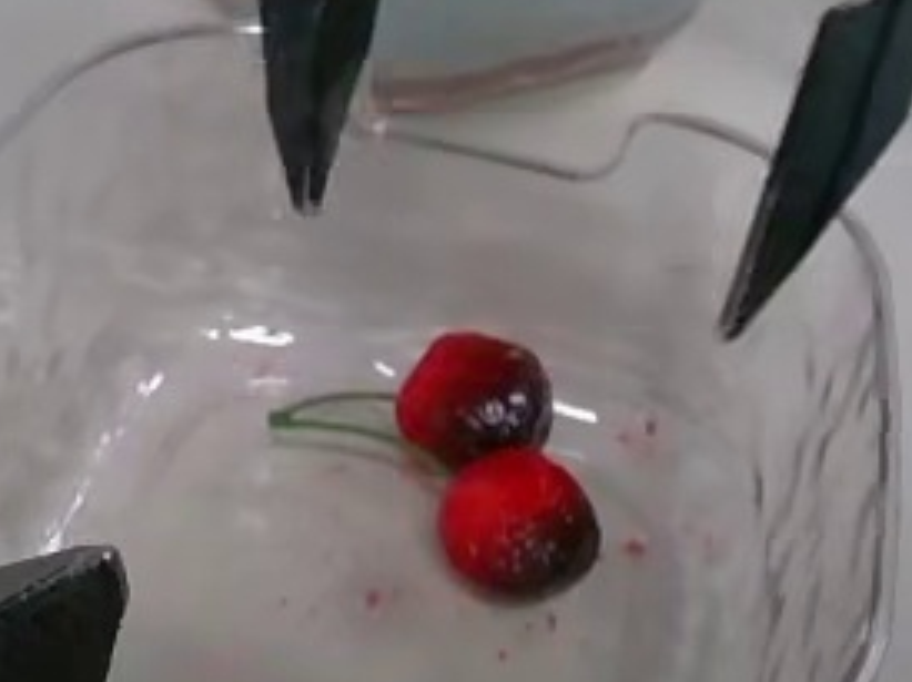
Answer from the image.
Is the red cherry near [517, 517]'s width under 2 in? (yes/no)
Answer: Yes
